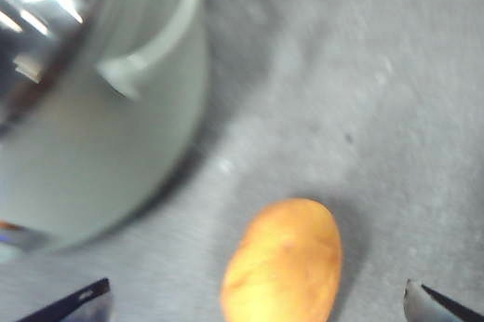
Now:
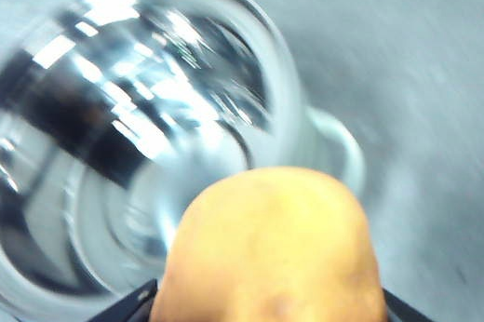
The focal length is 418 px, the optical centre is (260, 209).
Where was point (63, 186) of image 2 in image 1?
out of view
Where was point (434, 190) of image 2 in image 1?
[317, 56]
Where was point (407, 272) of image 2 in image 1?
[294, 144]
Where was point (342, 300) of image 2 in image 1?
moved
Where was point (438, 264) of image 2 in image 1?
[325, 131]
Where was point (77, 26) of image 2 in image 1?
out of view
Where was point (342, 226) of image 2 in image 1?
moved
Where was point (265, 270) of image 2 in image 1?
moved
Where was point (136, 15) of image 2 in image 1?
out of view
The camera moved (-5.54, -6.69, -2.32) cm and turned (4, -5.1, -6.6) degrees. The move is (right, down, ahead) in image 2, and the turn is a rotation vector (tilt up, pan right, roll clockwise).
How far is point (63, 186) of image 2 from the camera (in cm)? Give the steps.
Match in image 1: out of view, so can't triangulate
Estimated depth ≈ 34.2 cm
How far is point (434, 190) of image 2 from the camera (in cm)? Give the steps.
Match in image 1: (317, 56)
Lens distortion: small
Corrected for the turn = (317, 56) rotated by (-4, 5.1, 6.6) degrees = (369, 95)
Parallax in y = 95 - 190 = -95 px
Pixels from centre = 95 - 209 = -114 px
Depth = (focal length * move down - pixels from centre * move ahead) / parallax = (418 * (-6.69) - (-114) * (-2.32)) / (-95) = (-2796.42 - 264.48) / (-95) = -3060.9 / (-95) = 32.2 cm
